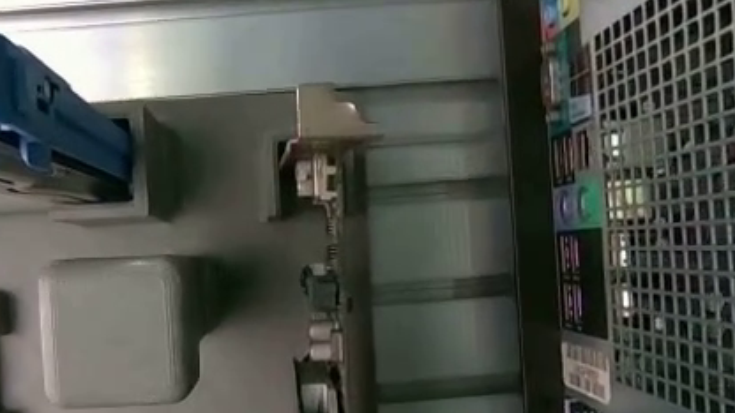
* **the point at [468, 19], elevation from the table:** 0 cm
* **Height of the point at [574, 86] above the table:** 4 cm
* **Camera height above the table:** 28 cm
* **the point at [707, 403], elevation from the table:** 11 cm
